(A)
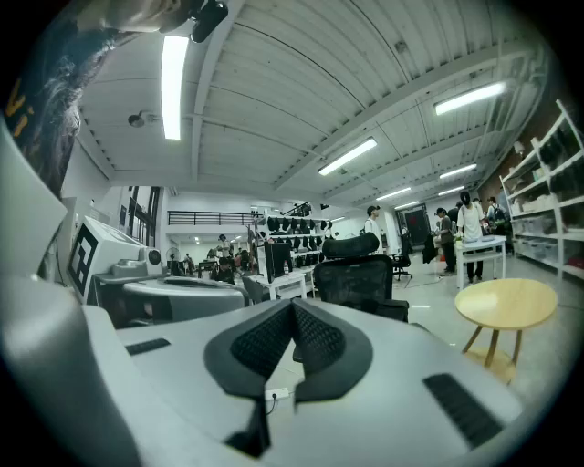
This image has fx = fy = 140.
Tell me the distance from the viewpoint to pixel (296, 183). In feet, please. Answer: 11.6
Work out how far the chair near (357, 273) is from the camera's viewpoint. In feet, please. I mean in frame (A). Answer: 2.7
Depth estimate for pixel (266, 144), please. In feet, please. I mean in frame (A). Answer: 6.6
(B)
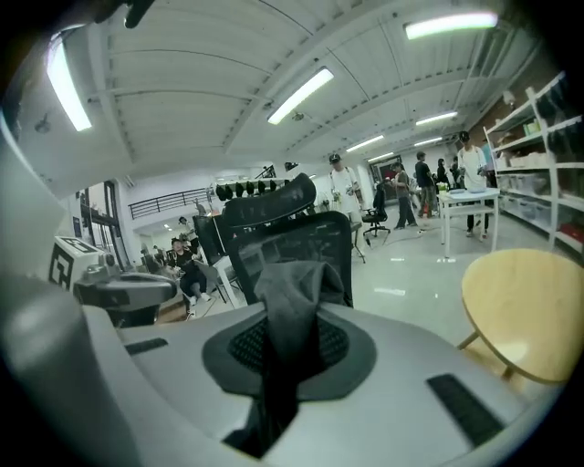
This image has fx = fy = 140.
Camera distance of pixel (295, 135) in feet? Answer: 9.7
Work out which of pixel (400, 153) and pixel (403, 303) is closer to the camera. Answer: pixel (403, 303)
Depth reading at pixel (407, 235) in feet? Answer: 7.4
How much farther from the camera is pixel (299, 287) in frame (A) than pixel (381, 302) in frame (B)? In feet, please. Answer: 5.7
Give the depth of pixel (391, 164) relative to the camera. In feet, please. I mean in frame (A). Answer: 8.8
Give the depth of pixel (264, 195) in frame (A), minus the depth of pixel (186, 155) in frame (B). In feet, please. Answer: 4.2
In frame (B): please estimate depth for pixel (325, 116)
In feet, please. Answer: 7.8
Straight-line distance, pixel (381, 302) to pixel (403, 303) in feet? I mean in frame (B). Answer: 0.7
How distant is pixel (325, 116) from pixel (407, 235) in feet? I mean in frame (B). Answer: 9.7
